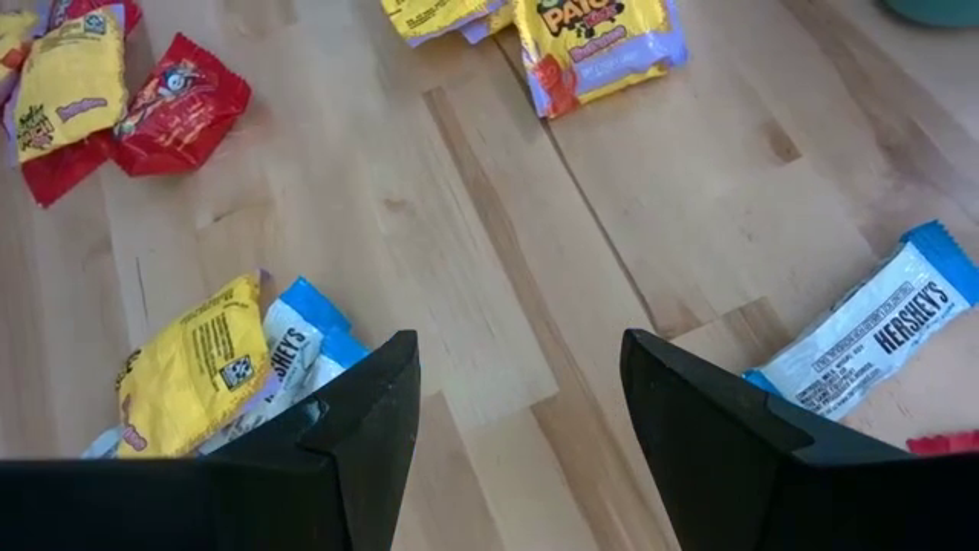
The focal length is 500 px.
To approach the yellow packet located at (195,375) from its side facing away from the gripper, should you come in from the left or right, in the camera's view?
(1) right
(2) left

(2) left

Which way should the camera pan to push the red packet located at (188,106) further from the centre of the view, right or left?
(1) right
(2) left

(1) right

Would turning the camera right reduce the error in centring the red packet located at (188,106)?
(1) yes
(2) no

(2) no

